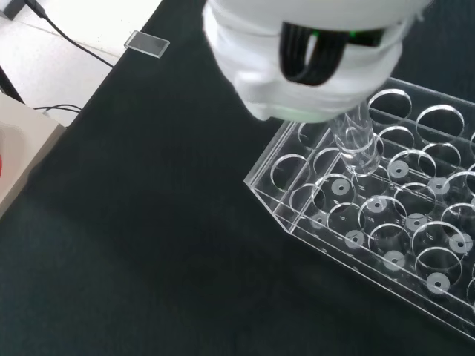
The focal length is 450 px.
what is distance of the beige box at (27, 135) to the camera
421 mm
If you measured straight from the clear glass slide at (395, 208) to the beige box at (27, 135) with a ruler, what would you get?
333 mm
